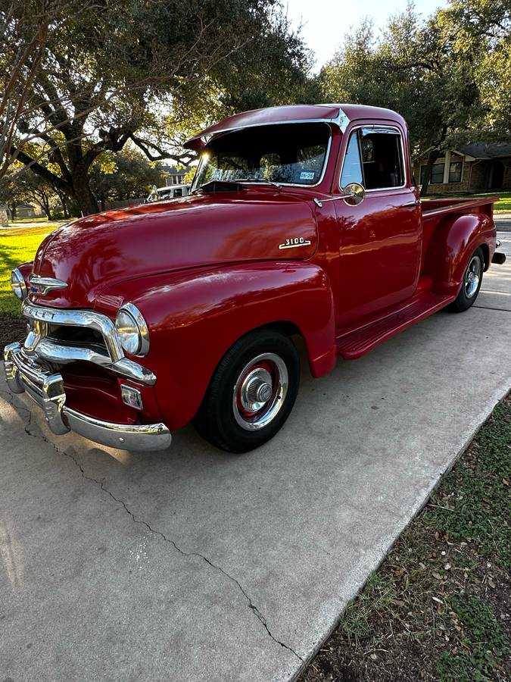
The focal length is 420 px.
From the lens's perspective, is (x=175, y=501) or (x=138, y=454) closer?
(x=175, y=501)

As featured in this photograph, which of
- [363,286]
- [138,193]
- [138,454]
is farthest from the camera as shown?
[138,193]

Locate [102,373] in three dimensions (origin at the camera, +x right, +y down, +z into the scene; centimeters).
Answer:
(-92, 19, 250)

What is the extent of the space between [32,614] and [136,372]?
3.58 ft

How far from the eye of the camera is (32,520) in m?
2.25

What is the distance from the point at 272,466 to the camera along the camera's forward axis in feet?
8.47

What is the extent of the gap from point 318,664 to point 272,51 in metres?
10.2

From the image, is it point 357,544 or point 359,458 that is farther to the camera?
point 359,458

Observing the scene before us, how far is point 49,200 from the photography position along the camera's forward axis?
48.6 meters

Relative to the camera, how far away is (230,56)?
308 inches

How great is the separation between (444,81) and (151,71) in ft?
62.4

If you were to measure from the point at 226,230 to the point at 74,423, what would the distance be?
1398mm

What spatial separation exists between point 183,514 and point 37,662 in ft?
2.78

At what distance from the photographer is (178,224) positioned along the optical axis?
8.00 ft

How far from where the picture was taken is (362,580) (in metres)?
1.80

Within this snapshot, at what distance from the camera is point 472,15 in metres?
18.0

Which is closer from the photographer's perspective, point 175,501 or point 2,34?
point 175,501

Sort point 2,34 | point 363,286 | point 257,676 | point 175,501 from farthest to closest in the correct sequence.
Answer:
point 2,34 → point 363,286 → point 175,501 → point 257,676

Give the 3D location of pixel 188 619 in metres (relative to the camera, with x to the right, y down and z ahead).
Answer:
(-0.27, 1.13, 1.70)

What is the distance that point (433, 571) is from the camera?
6.06 feet

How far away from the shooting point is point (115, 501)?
2.36m

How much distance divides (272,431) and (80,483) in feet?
4.03

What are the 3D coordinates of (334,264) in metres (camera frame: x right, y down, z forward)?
(0.59, -0.57, 3.12)
